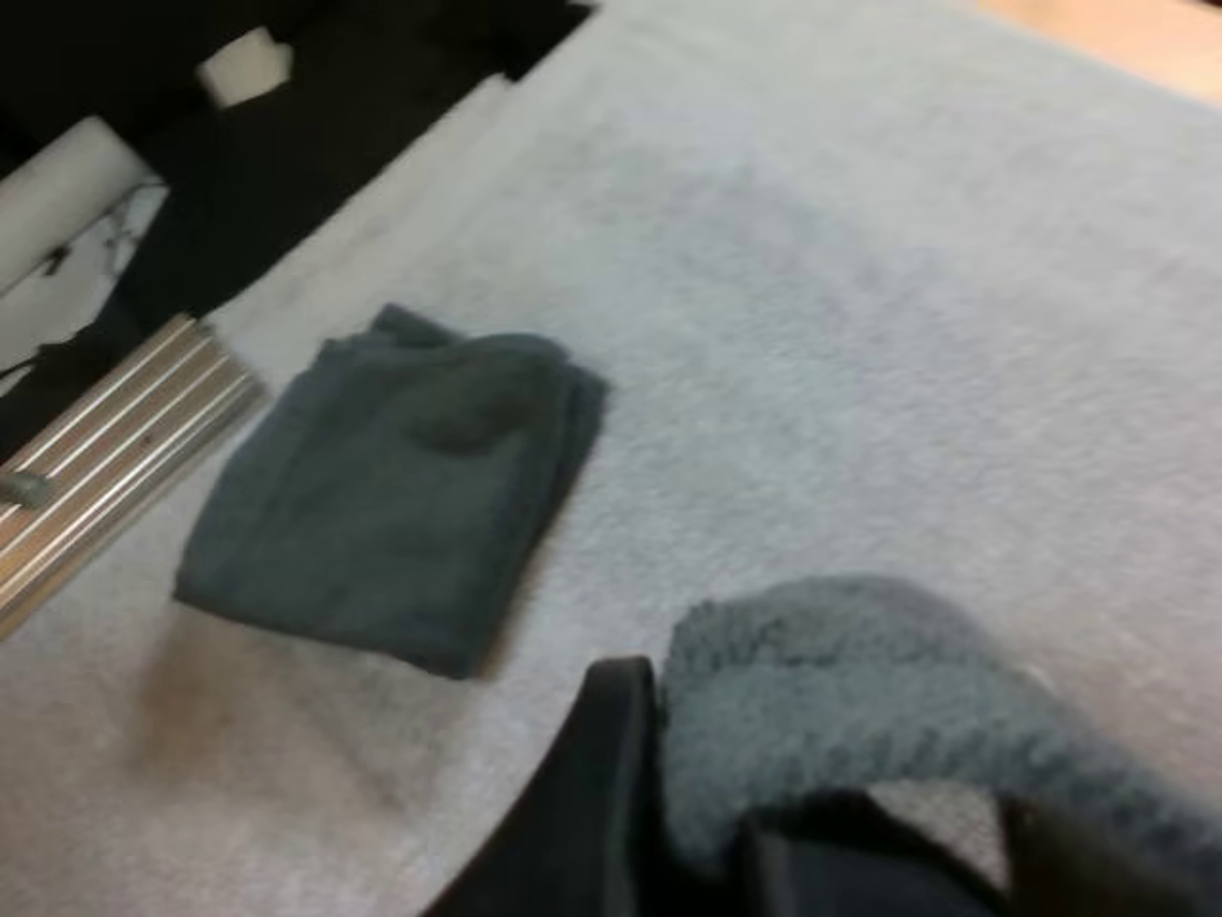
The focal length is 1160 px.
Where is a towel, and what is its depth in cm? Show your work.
Location: (379, 516)
Endpoints: (315, 639), (466, 341)
Size in the image = √((466 - 315)² + (639 - 341)²) = 334 px
Physical size ≈ 14.0 cm
Depth = focal length · physical size / size in the image = 1160 · 14.0 / 334 = 48.6 cm
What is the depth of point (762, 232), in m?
0.576
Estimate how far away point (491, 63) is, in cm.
68.8
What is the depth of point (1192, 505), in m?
0.454
